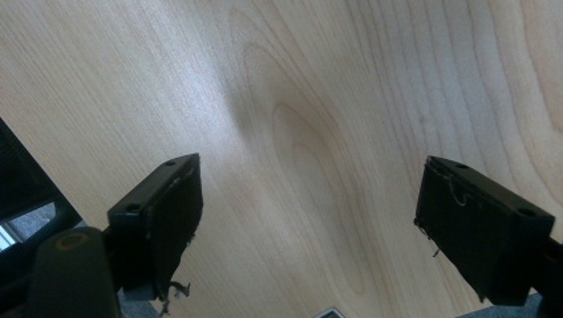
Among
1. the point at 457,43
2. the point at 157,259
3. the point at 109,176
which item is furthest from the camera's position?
the point at 109,176

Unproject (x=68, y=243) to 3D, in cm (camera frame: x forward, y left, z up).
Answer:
(6.2, 4.6, -1.8)

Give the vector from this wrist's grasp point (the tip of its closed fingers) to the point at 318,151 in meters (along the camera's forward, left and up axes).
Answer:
(0.033, -0.010, 0.010)

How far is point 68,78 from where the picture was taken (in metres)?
0.134

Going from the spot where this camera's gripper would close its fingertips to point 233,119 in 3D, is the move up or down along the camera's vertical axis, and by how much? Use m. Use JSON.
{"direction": "up", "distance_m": 0.025}

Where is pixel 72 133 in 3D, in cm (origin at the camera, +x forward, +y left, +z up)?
(14.2, 10.4, 1.3)

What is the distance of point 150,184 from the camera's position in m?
0.076

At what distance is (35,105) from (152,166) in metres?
0.061

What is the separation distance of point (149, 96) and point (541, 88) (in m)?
0.183

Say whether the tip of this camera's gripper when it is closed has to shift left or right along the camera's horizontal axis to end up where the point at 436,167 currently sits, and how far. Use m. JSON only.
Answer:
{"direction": "right", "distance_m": 0.040}

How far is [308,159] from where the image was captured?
14.6 centimetres

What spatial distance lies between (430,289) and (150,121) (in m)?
0.186

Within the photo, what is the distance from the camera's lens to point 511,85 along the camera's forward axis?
0.133 metres

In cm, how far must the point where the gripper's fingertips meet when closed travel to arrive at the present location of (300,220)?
5.3

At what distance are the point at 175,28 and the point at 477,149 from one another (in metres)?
0.155

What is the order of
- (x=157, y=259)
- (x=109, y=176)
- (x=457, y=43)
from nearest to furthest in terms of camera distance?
(x=157, y=259) → (x=457, y=43) → (x=109, y=176)

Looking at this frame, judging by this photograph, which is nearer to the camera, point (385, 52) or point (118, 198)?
point (385, 52)

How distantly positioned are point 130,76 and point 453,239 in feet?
0.470

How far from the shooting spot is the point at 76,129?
0.142m

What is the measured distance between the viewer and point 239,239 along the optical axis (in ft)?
0.532

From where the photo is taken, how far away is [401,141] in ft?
0.469

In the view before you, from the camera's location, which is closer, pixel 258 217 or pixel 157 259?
pixel 157 259

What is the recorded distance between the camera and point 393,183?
151 millimetres

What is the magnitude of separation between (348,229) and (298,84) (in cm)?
8.4

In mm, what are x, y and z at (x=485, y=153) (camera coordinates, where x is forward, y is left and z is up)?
(145, -103, 3)

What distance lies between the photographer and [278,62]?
131 millimetres
